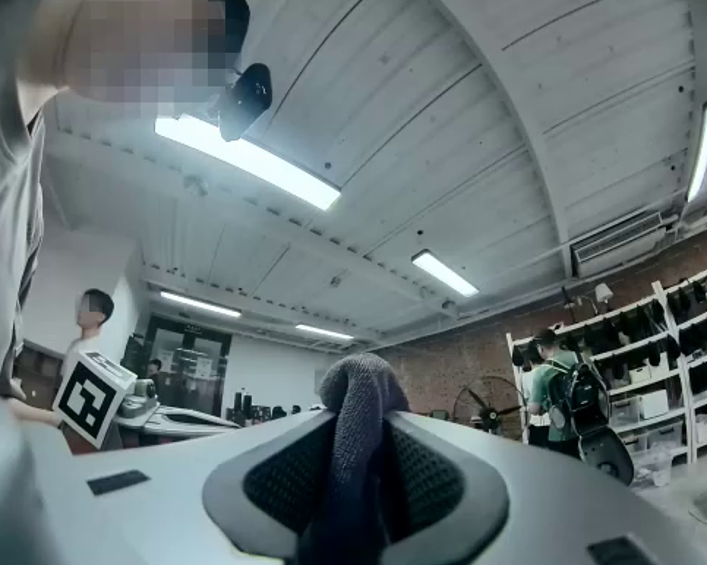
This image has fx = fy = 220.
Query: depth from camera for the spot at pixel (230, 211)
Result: around 177 centimetres
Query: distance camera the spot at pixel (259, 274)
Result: around 304 centimetres
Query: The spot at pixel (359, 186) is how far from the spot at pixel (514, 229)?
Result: around 179 centimetres
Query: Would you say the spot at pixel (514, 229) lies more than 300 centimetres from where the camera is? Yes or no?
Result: no
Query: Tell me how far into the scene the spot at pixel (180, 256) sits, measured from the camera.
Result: around 261 centimetres
